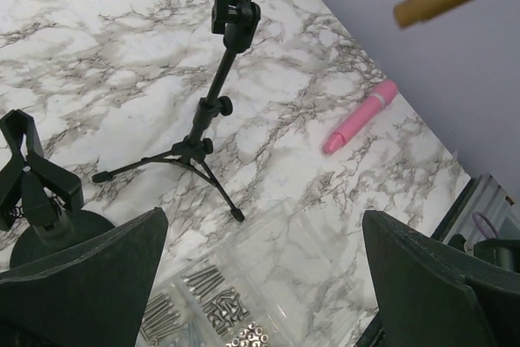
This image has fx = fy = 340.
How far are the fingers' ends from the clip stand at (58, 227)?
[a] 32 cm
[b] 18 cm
[b] 18 cm
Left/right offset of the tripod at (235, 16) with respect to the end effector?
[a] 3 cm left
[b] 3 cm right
[a] 3 cm left
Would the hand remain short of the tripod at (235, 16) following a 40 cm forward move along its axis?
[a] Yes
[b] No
[b] No
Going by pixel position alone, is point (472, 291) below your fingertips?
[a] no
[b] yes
[b] yes
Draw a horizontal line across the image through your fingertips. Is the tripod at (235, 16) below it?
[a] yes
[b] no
[b] no
